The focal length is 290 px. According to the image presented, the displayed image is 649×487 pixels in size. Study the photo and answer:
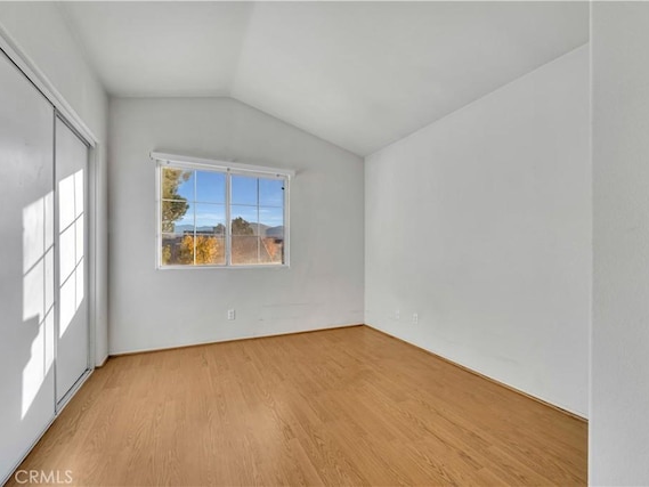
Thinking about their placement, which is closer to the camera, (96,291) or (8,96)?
(8,96)

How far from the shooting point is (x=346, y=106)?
3147 mm

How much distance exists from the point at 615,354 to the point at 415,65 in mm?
2400

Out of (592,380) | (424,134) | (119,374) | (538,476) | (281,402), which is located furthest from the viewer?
(424,134)

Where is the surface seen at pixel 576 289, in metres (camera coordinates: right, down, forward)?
(1.70, 0.31, 1.93)

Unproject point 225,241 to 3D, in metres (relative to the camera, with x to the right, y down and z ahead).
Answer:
(-1.19, -0.03, 3.47)

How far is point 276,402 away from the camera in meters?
2.11

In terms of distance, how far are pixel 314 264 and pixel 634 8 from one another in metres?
3.47

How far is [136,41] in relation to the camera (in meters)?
2.28

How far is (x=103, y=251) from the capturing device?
280 cm

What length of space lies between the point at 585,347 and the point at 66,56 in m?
3.97

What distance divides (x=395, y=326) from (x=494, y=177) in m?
2.06

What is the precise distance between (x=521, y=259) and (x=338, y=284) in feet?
7.53

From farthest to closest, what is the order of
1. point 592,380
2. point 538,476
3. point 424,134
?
point 424,134 > point 538,476 > point 592,380

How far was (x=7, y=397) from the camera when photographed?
1.41m

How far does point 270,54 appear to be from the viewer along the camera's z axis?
2609 mm

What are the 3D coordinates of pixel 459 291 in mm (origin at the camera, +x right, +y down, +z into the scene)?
(1296, 461, 2767)

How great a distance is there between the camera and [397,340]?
351 centimetres

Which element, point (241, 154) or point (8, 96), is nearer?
point (8, 96)

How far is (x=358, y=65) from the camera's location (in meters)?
2.49

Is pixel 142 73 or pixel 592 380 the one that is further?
pixel 142 73

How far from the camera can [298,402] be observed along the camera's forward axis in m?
2.11

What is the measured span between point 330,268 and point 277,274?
29.4 inches
